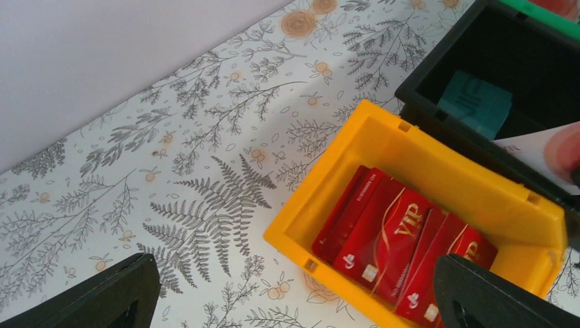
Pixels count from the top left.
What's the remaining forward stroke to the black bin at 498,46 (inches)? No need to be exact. about 7 in
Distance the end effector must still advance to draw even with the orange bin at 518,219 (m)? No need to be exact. about 0.09 m
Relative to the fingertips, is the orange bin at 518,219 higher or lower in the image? higher
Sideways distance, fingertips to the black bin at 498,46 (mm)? right by 165 mm
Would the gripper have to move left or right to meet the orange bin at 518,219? right
